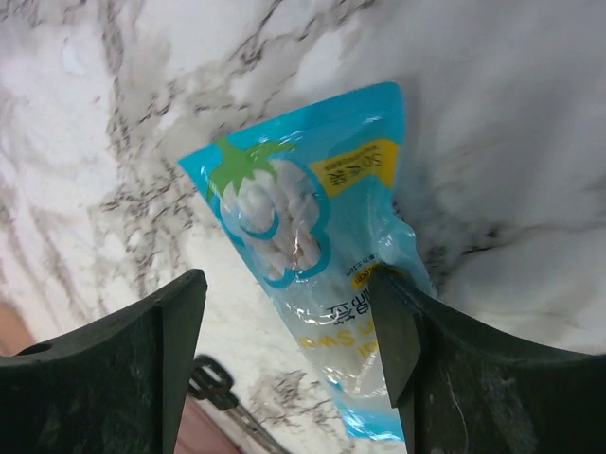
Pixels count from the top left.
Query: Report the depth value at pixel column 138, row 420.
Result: Looks like 8.5cm.
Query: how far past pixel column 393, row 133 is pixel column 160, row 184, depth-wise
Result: It's 7.4cm farther away.
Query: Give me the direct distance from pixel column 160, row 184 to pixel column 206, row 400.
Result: My estimate is 19.6cm.
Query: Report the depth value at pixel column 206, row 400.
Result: Around 29.8cm.
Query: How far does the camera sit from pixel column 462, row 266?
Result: 13.2cm, roughly.
